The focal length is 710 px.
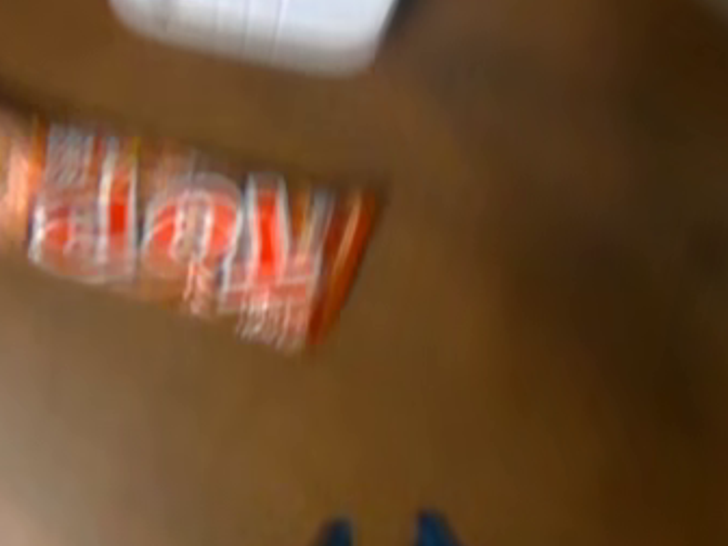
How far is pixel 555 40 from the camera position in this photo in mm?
276

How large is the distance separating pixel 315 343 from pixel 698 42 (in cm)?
19.6

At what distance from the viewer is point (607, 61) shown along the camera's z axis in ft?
0.92

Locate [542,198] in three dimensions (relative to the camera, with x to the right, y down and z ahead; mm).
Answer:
(69, -28, 272)

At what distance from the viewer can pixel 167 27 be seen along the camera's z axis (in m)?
0.25

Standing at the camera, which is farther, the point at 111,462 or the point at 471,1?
the point at 471,1

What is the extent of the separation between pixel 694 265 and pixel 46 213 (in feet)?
0.81

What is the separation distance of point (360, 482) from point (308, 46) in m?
0.16

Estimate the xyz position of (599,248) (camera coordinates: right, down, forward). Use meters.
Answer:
(0.092, -0.010, 0.275)

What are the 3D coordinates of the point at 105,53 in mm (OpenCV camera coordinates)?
(-89, -75, 246)

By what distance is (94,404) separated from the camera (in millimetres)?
240

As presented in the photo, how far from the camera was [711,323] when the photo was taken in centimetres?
28.3

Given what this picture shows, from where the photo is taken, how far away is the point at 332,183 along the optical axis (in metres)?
0.26

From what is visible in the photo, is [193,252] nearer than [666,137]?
Yes

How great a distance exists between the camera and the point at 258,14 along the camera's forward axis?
0.21 m

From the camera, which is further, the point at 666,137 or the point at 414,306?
the point at 666,137

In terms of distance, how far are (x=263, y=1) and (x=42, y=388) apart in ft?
0.48

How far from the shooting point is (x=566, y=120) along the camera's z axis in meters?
0.28

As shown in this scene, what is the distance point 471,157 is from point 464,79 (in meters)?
0.03

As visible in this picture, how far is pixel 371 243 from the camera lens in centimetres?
26.0

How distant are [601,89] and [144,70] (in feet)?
0.56
